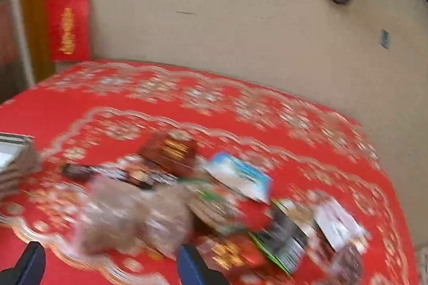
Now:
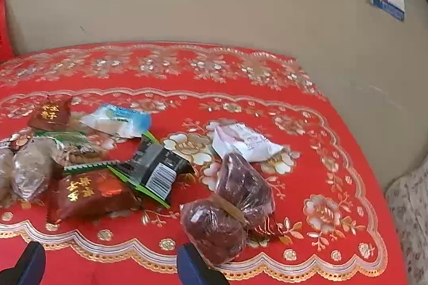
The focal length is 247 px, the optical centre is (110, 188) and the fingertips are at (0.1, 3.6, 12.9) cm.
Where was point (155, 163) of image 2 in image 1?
[288, 237]
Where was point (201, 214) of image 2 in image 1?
out of view
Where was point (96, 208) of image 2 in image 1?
[234, 272]
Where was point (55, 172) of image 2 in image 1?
[195, 228]
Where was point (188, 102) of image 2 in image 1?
[289, 164]
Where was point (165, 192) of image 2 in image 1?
[291, 265]
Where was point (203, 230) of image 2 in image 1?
out of view
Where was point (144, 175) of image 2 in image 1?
[278, 247]
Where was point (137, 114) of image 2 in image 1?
[260, 175]
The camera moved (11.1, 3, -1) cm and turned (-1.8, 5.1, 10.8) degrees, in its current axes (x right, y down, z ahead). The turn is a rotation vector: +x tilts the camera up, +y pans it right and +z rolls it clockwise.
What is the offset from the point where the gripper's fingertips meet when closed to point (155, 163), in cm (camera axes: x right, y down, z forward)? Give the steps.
In image 1: (288, 237)
Lens distortion: too large to triangulate
Depth by eye ~ 19.6 cm
Right of the camera = (x - centre x) * depth / focal length = (155 - 110) * 19.6 / 247 = 3.6 cm
Down from the camera = (y - centre y) * depth / focal length = (163 - 188) * 19.6 / 247 = -2.0 cm
From the fingertips = (right, down, depth) - fingertips = (3.6, -2.0, 19.6) - (0.1, 3.6, 12.9) = (3.5, -5.6, 6.7) cm
If I closed now, would that point be between the fingertips? no
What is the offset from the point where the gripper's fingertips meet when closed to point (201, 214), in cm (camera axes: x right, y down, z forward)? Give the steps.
In image 1: out of view, so can't triangulate
Depth by eye ~ 14.8 cm
Right of the camera ~ 5.8 cm
Down from the camera ~ 1.6 cm
From the fingertips = (right, down, depth) - fingertips = (5.8, 1.6, 14.8) - (0.1, 3.6, 12.9) = (5.7, -2.0, 1.9) cm
If I closed now, would that point be between the fingertips? no
